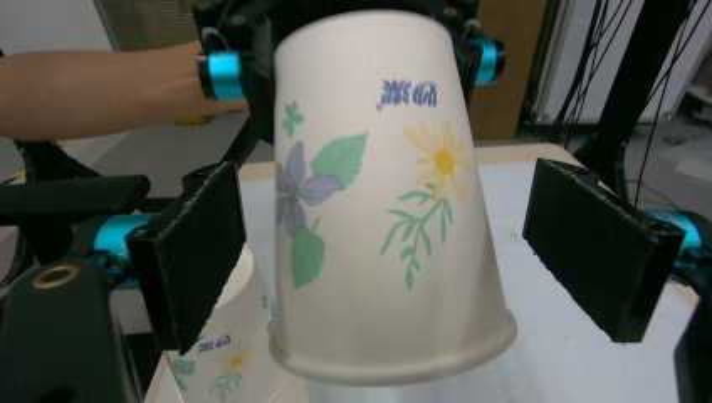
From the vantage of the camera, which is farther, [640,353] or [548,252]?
[640,353]

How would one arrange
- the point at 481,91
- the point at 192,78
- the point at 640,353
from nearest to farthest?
1. the point at 192,78
2. the point at 640,353
3. the point at 481,91

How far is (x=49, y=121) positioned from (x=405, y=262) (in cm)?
37.4

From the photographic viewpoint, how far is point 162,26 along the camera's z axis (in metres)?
2.45

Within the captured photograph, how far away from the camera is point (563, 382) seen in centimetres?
30.2

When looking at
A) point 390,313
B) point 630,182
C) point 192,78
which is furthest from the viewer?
point 630,182

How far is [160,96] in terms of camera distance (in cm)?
29.8

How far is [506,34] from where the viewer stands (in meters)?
1.82

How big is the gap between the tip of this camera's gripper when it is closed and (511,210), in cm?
42.8

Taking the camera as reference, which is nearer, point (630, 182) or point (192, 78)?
point (192, 78)

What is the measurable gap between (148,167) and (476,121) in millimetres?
1867

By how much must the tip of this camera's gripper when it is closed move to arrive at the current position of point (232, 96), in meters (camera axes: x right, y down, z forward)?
(-0.048, -0.040, 0.005)

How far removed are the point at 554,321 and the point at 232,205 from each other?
355mm

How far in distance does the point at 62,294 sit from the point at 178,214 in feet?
0.08

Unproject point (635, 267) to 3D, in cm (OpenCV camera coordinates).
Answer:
(5.1, 1.2, 6.6)

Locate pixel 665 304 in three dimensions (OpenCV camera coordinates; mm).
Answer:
(308, 103, 360)

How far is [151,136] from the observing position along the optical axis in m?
2.31

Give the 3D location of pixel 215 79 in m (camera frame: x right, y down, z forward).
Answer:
(-0.044, -0.038, 0.113)

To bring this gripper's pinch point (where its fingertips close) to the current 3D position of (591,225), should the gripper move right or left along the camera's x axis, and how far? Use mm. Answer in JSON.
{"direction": "right", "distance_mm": 42}

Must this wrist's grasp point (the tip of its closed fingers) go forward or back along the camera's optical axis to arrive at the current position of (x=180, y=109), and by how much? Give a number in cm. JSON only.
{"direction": "forward", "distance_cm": 19.5}

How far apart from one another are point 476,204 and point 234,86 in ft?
0.27

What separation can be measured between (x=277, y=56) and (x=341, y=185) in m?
0.04

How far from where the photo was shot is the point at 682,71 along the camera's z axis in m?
2.05

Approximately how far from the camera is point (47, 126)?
320 mm

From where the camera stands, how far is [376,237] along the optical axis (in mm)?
81

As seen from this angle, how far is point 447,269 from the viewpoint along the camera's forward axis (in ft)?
0.27
